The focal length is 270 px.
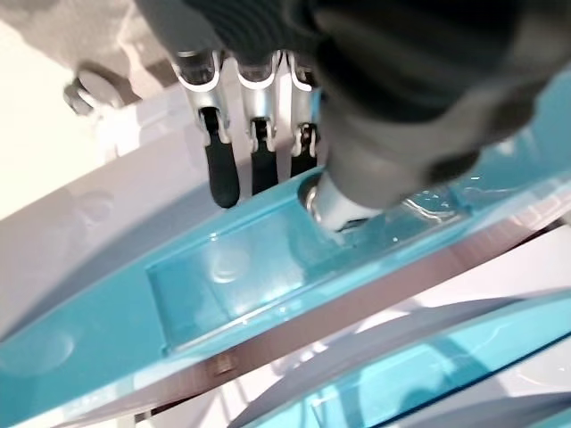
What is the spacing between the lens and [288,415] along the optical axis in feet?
0.609

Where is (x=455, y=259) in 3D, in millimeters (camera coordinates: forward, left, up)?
(216, -135, -18)

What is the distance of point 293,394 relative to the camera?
0.195 m

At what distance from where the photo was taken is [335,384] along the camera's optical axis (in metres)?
0.188

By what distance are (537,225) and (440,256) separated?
7.8cm

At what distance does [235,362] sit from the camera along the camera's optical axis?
21.4cm

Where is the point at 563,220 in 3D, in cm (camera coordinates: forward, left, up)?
(21.6, -21.9, 1.2)

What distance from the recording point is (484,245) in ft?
0.711

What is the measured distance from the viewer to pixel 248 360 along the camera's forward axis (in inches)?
8.42

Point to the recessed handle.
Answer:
[232, 276]

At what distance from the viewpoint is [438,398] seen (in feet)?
0.578

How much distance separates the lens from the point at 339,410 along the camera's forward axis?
0.184 meters
